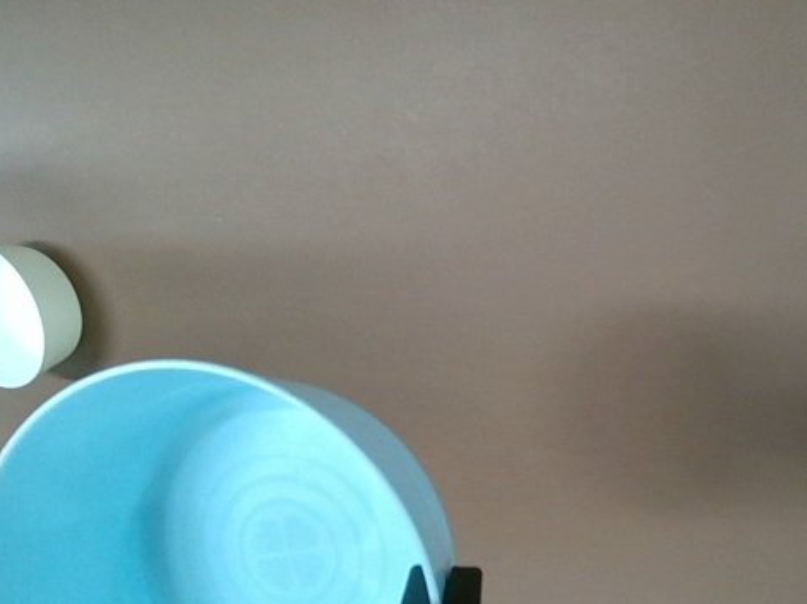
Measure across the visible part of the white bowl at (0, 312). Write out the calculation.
True size ≈ 11.8 cm
Opposite edges: (11, 245), (11, 387)
Size in the image = 387 − 245 = 142 px
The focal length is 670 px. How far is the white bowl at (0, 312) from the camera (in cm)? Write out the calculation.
Distance = focal length × true size ÷ size in the image = 670 × 11.8 ÷ 142 = 55.7 cm
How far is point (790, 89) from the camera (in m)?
0.33
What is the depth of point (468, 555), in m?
0.49
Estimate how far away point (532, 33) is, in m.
0.37
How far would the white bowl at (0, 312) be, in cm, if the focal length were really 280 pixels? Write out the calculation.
Distance = focal length × true size ÷ size in the image = 280 × 11.8 ÷ 142 = 23.3 cm
